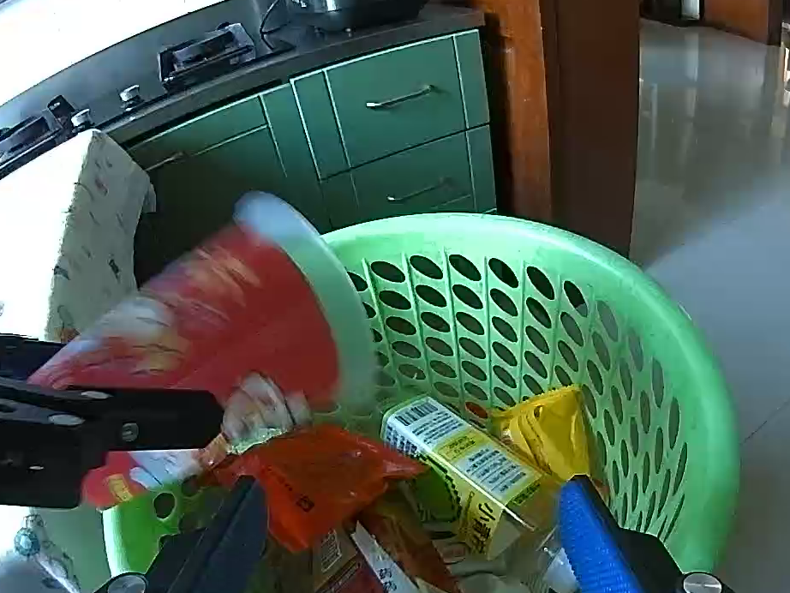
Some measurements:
[request] Along the image's horizontal, which way should someone push the yellow packet at <540, 427> to move it toward the red wrapper, left or right?
[reply] Left.
[request] If the cup were turned to face away from the yellow packet at <540, 427>, which way would it face in the image, left or right?
[reply] Left.
[request] If this photo were cropped to just its right half, would most of the cup survive the crop?
[reply] No.
[request] Counting pixel rows from the top of the image, which of the red wrapper or the cup has the higher row index?
[reply] The red wrapper.
[request] If a sensor reports each object's distance from the lens in meters, which reading would be higher, the cup or the yellow packet at <540, 427>?
[reply] The yellow packet.
[request] With fake shallow focus locked on the nearest part of the scene, which of the cup or the yellow packet at <540, 427> would look crisper?
[reply] The cup.
